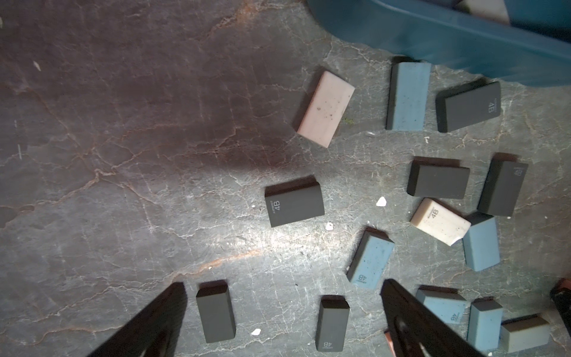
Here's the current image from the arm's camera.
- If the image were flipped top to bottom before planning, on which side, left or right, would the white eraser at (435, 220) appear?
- Right.
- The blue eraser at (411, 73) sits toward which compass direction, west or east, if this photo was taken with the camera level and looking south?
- West.
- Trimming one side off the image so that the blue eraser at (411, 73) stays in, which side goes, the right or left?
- Left.
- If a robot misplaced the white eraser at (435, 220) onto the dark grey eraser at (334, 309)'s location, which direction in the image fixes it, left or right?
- Right.
